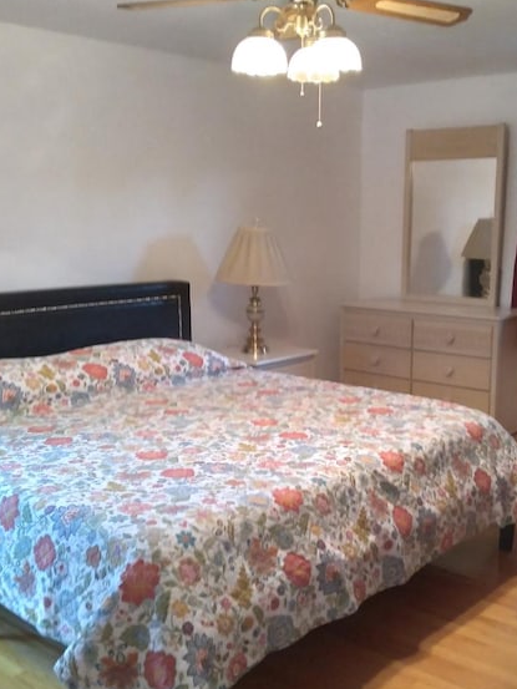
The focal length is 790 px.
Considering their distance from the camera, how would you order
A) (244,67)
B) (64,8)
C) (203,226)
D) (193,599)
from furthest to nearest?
(203,226), (64,8), (244,67), (193,599)

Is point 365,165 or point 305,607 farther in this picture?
point 365,165

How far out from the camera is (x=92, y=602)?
75.6 inches

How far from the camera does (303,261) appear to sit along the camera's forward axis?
515 centimetres

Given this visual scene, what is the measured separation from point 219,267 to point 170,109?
0.86m

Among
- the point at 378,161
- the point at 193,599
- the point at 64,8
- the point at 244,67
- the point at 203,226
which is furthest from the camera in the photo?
the point at 378,161

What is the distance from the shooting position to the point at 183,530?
6.51 ft

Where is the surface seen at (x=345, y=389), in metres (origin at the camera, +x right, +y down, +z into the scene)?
(0.38, 0.20, 3.47)

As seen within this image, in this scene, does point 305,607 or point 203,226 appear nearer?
point 305,607

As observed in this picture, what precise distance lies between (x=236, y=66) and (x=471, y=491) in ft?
5.41

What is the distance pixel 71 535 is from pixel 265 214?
10.2ft

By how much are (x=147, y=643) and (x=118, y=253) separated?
8.46 ft

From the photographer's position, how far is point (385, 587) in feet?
7.98

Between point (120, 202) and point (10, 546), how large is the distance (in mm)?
2287

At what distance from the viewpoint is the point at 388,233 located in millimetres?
5405

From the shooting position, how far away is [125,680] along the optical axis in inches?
73.2

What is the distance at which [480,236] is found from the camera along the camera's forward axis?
4.92m

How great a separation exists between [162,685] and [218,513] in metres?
0.45

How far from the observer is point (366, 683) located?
230 cm

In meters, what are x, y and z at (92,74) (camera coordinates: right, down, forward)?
(-0.79, -1.29, 3.91)

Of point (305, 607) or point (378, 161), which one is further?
point (378, 161)

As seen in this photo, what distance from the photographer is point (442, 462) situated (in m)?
2.73

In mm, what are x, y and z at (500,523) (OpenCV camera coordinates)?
(919, 682, 2940)
